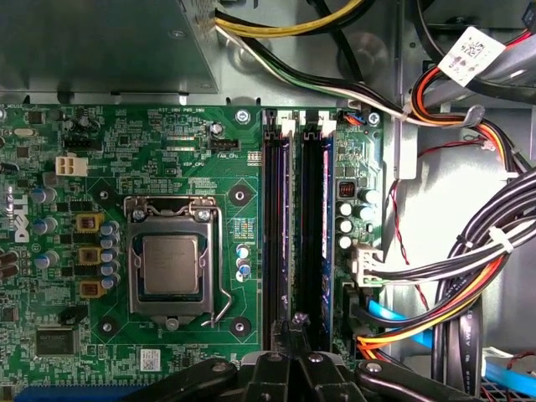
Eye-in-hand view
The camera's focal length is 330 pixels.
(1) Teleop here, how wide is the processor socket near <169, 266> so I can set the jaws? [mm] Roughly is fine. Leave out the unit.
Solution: 29
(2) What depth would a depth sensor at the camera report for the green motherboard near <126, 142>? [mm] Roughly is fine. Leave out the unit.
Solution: 182
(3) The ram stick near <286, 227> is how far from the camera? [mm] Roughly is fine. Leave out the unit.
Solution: 179
